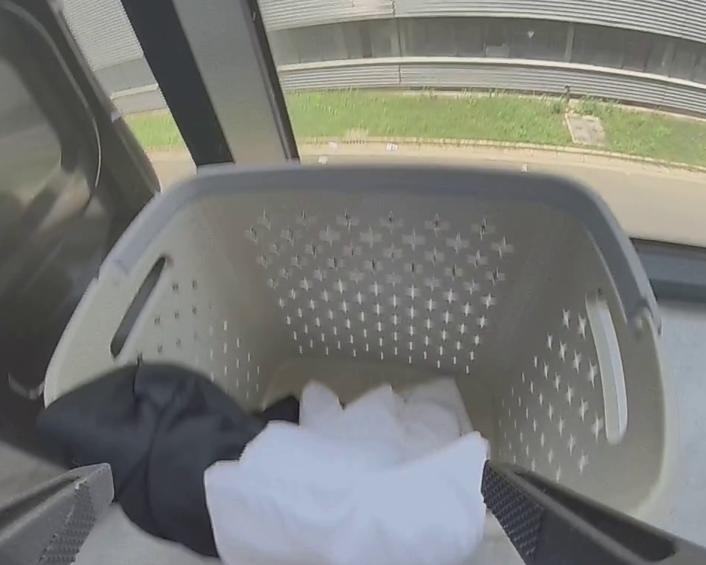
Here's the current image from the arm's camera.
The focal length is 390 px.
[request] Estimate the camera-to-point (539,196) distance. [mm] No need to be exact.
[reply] 291 mm.
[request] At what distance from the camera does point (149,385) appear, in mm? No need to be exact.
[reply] 243 mm.
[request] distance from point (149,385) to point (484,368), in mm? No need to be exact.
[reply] 383 mm.
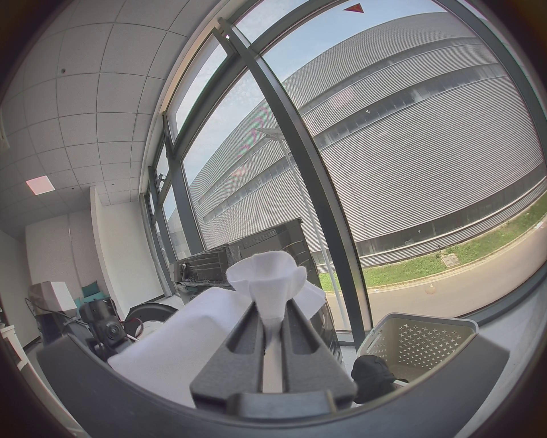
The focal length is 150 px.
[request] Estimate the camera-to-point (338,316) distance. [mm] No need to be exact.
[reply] 660 mm.
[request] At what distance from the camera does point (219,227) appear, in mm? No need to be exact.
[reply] 1284 mm.
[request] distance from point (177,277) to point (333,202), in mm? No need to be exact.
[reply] 757 mm.
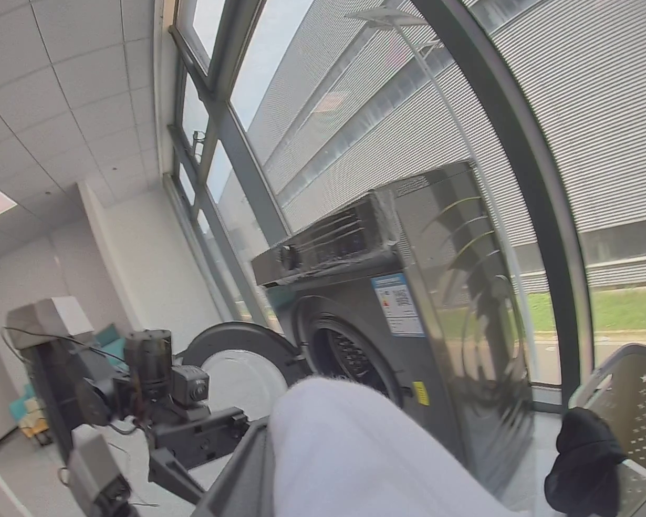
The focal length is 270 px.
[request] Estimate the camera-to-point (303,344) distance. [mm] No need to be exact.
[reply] 799 mm.
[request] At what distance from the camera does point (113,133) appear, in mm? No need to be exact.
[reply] 2410 mm.
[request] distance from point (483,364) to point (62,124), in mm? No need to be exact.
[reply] 3488 mm.
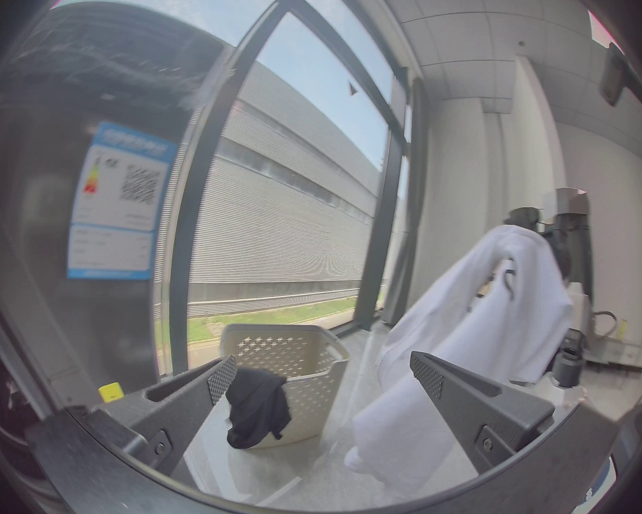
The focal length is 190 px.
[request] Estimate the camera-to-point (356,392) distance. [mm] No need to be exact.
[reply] 718 mm.
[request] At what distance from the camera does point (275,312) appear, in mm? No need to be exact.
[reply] 872 mm.
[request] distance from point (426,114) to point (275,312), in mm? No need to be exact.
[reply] 2705 mm.
